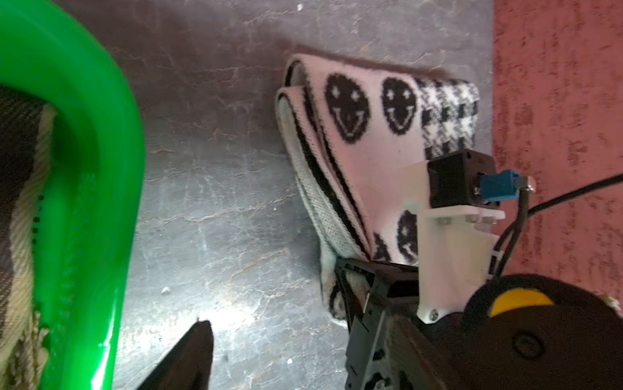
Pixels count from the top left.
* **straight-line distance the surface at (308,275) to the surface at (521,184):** 20.7 centimeters.
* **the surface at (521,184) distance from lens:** 15.6 centimeters.
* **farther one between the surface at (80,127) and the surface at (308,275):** The surface at (308,275).
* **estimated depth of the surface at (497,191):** 16.2 centimeters.
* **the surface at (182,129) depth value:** 22.0 centimeters.
